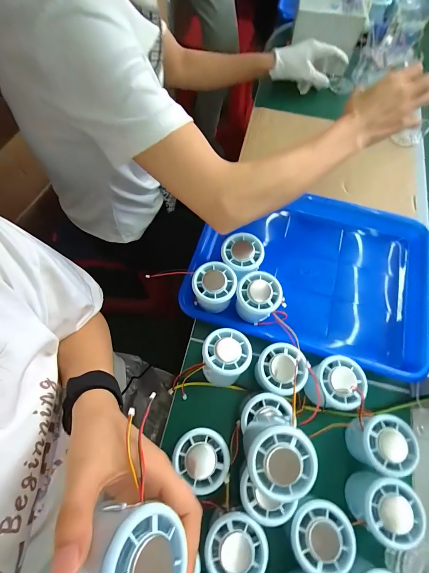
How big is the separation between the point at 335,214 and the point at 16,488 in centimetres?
49.6

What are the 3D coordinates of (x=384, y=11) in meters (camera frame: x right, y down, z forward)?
(0.402, -0.651, 0.669)

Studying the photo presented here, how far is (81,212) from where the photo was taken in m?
0.575

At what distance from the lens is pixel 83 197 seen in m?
0.536

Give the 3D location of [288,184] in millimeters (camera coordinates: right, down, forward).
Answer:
(85, -115, 321)

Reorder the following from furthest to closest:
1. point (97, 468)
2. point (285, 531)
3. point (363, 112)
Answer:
point (363, 112) → point (285, 531) → point (97, 468)

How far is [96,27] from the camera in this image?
10.01 inches

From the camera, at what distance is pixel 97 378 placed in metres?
0.270

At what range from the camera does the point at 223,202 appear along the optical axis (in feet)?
1.026

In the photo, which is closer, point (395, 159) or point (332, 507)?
point (332, 507)

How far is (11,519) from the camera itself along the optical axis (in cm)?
21.4

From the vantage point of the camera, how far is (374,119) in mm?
363

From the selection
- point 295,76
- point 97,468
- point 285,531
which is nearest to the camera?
point 97,468

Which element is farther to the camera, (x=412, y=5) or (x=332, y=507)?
(x=412, y=5)

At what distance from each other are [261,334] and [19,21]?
0.413m

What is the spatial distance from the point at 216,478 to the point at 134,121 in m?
0.365

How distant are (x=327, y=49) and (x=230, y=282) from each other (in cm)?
51.5

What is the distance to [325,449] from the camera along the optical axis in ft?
1.143

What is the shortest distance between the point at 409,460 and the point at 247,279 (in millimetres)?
257

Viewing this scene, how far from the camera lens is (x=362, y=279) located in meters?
0.462

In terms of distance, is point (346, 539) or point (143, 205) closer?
point (346, 539)

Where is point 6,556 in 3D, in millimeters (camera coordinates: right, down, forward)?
(-153, 199, 208)

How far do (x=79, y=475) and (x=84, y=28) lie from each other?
1.197 feet
